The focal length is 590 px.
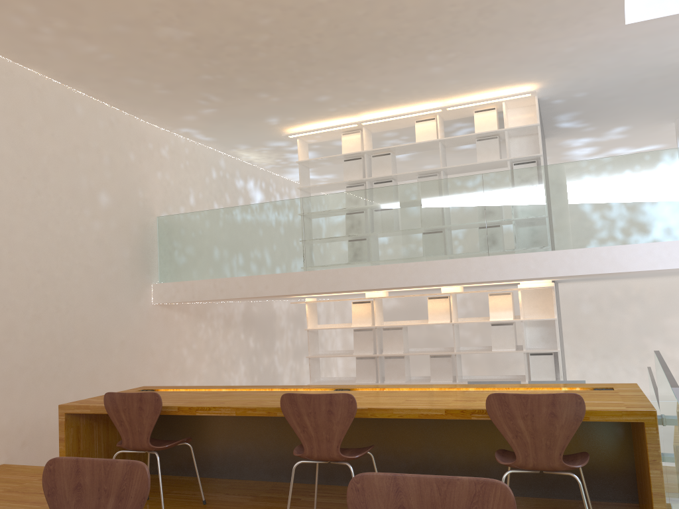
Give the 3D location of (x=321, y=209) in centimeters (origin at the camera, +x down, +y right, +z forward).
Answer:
(-46, -18, 595)

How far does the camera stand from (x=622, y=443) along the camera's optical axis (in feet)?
10.0

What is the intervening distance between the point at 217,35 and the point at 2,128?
6.46 ft

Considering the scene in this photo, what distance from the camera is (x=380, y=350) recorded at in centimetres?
691

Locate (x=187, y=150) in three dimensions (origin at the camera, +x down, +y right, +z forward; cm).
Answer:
(-130, -190, 738)

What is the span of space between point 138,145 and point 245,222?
1518 mm

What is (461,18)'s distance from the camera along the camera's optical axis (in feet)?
15.6

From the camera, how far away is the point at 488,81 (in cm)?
603

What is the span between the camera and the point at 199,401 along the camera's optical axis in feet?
10.9

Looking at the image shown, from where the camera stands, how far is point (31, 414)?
4958 mm

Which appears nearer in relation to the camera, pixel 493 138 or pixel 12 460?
pixel 12 460

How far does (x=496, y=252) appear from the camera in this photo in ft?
17.4

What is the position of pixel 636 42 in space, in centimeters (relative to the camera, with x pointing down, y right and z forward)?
(-191, 268, 529)

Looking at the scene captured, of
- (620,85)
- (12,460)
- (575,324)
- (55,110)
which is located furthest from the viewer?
(575,324)

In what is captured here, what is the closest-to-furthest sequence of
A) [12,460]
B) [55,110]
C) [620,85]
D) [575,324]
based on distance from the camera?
1. [12,460]
2. [55,110]
3. [620,85]
4. [575,324]

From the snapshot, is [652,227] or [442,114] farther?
[442,114]

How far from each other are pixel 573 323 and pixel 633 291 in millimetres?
1059

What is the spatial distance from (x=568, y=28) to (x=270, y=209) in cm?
325

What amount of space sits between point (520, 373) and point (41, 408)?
7.65 meters

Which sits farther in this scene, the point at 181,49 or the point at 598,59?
the point at 598,59

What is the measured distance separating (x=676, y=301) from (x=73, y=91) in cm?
903

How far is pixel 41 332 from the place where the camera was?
512cm

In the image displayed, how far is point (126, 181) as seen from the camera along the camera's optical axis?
6.29 meters
